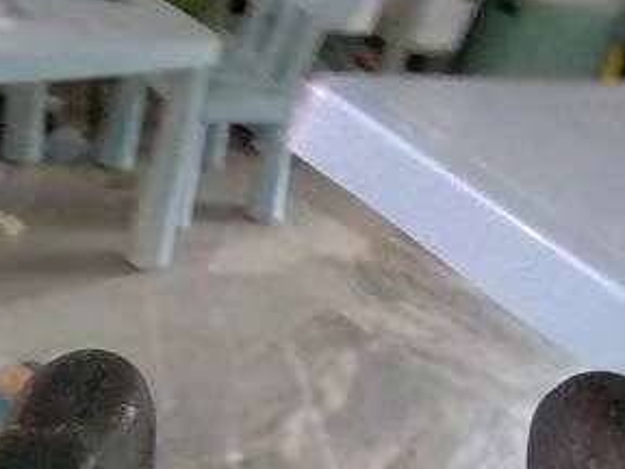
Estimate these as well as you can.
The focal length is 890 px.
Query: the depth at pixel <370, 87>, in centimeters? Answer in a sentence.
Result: Its depth is about 50.4 cm.
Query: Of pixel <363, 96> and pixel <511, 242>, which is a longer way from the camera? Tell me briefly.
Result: Pixel <363, 96>.
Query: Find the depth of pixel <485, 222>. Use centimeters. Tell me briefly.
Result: Depth: 42.2 cm.
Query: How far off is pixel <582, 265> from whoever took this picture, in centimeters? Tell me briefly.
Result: Somewhere near 39.5 cm.
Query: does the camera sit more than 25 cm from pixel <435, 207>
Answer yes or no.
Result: Yes
